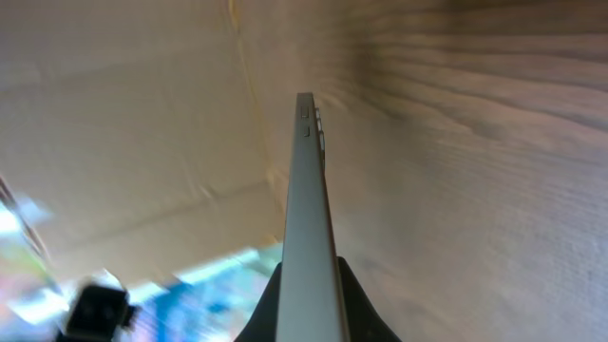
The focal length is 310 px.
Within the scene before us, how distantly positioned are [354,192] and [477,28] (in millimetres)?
243

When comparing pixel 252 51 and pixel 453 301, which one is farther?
pixel 252 51

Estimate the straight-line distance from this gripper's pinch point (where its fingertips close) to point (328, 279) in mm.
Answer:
30

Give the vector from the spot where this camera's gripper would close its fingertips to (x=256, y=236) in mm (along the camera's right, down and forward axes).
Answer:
(-135, 165, 829)

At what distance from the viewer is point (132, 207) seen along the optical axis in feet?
2.54

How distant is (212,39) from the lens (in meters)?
0.73

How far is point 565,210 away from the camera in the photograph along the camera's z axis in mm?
149

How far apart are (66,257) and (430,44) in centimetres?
91.3

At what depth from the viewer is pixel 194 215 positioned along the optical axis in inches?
33.02

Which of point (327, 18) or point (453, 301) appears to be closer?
point (453, 301)

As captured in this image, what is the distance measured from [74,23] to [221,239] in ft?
2.02

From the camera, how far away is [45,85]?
0.64 meters

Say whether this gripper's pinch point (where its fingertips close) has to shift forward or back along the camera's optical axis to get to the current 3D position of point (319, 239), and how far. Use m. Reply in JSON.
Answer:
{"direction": "back", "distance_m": 0.017}

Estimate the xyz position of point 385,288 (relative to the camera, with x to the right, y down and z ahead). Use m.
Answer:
(0.104, 0.148, 0.382)

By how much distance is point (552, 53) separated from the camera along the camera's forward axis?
0.441 ft

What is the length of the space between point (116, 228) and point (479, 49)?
0.86m

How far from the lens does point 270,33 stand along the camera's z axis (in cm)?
51.4

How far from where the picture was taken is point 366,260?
41.2 cm

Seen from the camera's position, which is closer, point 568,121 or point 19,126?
point 568,121

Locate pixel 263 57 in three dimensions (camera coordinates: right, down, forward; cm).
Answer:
(-7.3, -21.7, 59.8)

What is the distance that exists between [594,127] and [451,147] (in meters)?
0.08

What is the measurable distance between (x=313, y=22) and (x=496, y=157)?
25.6 centimetres

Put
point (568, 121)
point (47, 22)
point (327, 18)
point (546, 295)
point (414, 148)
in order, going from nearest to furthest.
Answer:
1. point (568, 121)
2. point (546, 295)
3. point (414, 148)
4. point (327, 18)
5. point (47, 22)

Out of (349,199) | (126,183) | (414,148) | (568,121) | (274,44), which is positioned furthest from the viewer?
(126,183)

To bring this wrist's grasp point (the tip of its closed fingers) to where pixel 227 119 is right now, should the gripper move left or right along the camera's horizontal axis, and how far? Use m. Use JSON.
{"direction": "left", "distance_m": 0.189}

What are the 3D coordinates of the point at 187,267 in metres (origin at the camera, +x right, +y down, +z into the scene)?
(-0.323, 0.279, 0.875)

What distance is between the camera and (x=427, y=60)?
20.4cm
